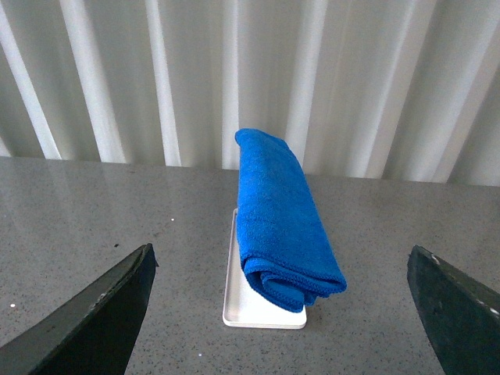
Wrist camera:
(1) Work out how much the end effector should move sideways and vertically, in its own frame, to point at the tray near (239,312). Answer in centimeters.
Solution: left by 2.2cm / down by 26.8cm
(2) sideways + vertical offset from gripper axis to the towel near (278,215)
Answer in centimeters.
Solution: right by 2.4cm / down by 13.0cm
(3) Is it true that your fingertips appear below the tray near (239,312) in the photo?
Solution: no
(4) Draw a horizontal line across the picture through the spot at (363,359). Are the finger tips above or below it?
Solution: above
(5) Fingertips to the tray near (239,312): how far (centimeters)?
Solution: 33.2cm
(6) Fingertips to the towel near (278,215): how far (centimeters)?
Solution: 25.3cm
